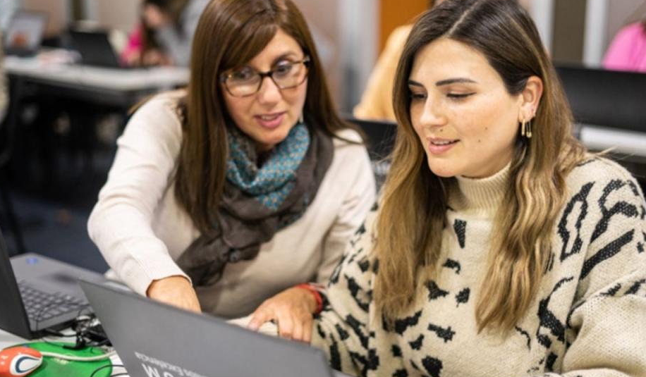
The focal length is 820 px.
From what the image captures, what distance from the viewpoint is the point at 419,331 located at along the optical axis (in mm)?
1410

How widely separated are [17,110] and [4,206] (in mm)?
793

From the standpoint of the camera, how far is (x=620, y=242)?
120cm

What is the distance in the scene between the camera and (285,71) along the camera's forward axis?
5.52ft

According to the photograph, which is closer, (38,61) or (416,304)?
(416,304)

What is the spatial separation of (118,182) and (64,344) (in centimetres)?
34

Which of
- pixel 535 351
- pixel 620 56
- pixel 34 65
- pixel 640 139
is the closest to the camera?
pixel 535 351

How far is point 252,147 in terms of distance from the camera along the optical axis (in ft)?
5.81

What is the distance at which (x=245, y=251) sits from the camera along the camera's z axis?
175cm

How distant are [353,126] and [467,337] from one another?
2.47 ft

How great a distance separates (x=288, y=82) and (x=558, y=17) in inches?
138

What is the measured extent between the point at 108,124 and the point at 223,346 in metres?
5.67

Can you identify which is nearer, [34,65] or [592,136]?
[592,136]

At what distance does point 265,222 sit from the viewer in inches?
69.3

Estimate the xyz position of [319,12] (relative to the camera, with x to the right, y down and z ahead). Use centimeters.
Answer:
(-3, -122, 565)

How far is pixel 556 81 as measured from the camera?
1.32m

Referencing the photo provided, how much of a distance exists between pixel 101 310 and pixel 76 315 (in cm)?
54

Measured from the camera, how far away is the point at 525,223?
1.27 meters

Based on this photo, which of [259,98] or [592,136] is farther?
[592,136]

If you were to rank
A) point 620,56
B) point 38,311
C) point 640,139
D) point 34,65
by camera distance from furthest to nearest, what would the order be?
point 34,65 → point 620,56 → point 640,139 → point 38,311

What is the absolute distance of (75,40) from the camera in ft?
17.0

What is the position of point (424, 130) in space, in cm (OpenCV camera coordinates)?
(16, -9, 131)

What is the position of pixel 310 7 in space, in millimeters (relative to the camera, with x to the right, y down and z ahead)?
(-86, -1259, 5684)
